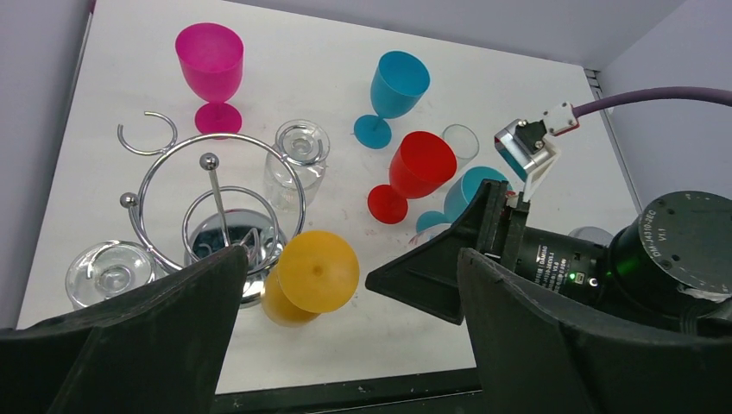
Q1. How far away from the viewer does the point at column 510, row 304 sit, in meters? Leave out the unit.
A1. 0.095

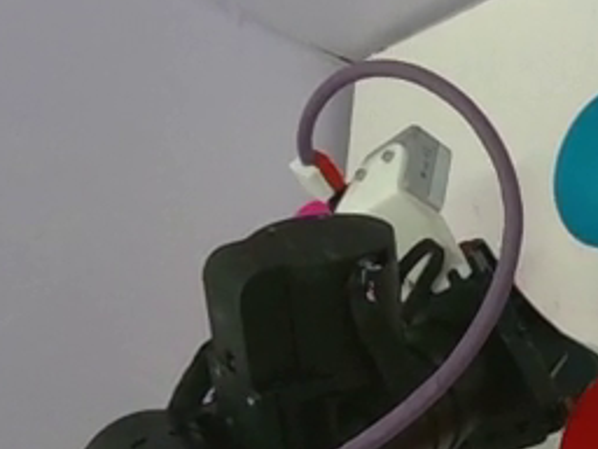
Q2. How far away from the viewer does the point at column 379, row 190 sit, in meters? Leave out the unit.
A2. 0.455

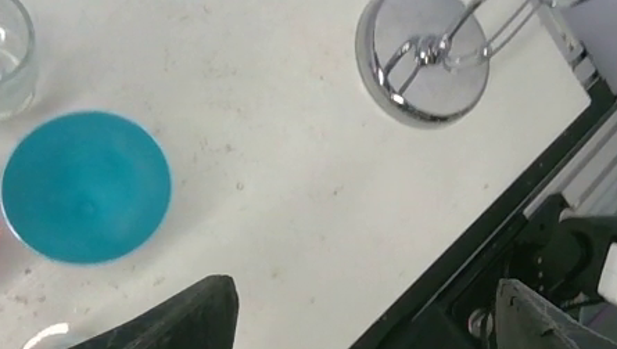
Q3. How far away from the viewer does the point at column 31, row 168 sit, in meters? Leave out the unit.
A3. 0.332

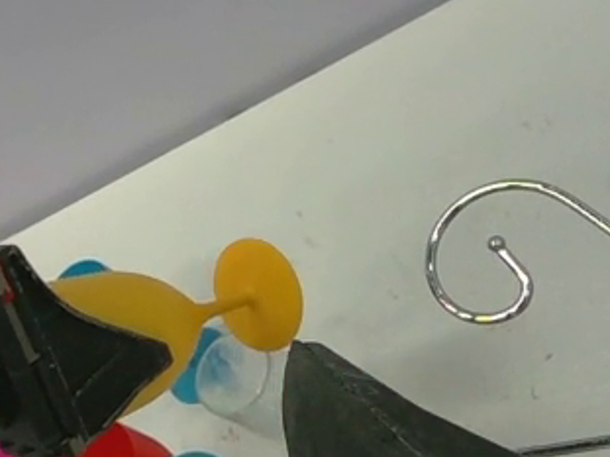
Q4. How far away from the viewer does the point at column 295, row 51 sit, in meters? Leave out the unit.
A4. 0.875

